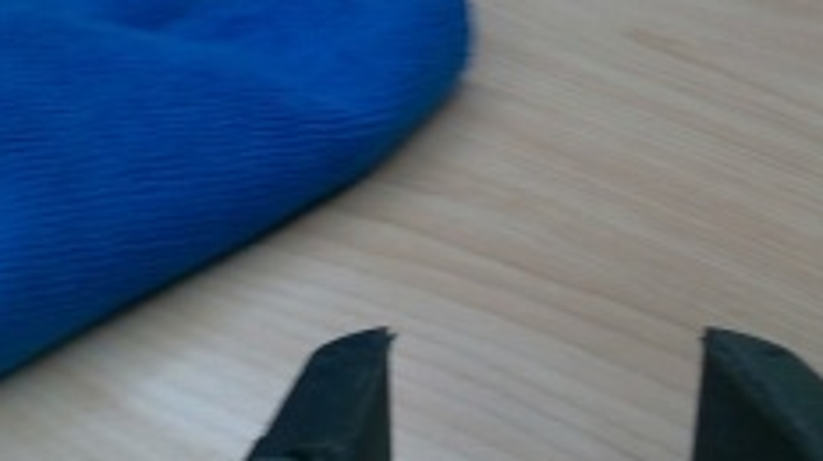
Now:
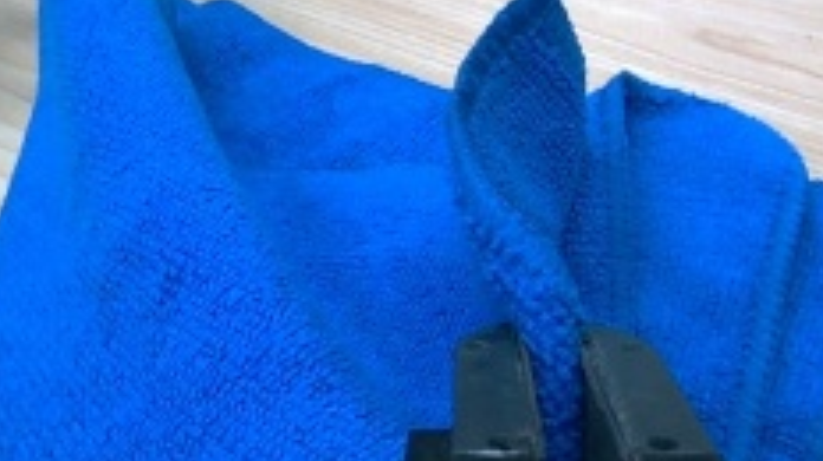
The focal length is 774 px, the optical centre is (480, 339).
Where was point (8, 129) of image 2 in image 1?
out of view
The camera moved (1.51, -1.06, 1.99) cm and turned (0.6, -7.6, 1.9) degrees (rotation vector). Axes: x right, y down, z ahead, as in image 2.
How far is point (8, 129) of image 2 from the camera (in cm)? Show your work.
In image 1: out of view, so can't triangulate
Depth by eye ≈ 23.5 cm
